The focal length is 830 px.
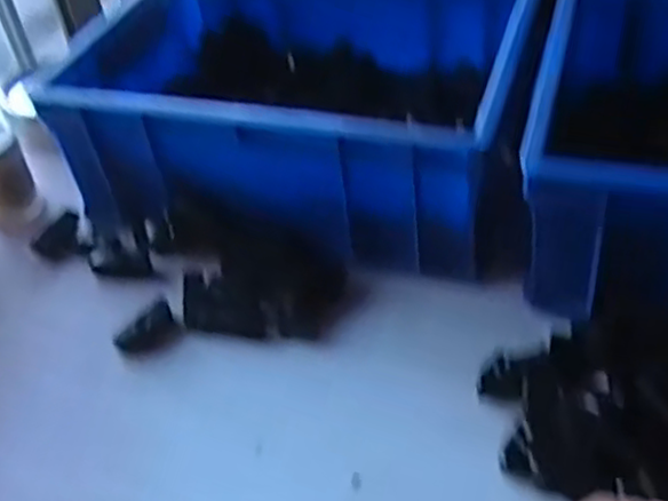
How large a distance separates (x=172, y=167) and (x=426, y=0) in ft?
0.923

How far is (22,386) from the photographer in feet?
1.909

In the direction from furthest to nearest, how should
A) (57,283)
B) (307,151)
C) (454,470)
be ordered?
(57,283) > (307,151) > (454,470)

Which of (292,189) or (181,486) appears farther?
(292,189)

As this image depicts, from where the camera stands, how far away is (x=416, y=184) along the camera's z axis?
536mm

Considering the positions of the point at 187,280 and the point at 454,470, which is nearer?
the point at 454,470

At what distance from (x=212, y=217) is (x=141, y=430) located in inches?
6.20

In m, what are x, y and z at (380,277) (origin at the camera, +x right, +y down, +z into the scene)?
(0.033, 0.019, 0.588)

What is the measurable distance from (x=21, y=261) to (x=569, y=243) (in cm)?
42.4

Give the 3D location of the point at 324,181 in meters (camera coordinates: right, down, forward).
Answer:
(-0.007, -0.047, 0.565)

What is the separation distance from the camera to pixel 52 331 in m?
0.610

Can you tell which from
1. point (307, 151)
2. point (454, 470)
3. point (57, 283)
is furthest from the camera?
point (57, 283)

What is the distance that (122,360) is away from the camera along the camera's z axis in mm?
576

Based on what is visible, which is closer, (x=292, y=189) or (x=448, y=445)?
(x=448, y=445)

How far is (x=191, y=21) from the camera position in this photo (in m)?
0.778

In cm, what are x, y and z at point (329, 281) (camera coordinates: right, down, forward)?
(-0.3, 2.2, 58.6)

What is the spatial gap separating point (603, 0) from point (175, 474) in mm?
473

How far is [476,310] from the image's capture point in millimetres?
559

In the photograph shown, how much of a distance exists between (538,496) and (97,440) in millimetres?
276

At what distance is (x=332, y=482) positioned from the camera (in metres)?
0.489

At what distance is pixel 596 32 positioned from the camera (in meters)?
0.657

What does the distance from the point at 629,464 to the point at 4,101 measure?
2.008 feet

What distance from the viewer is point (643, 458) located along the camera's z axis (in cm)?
44.7
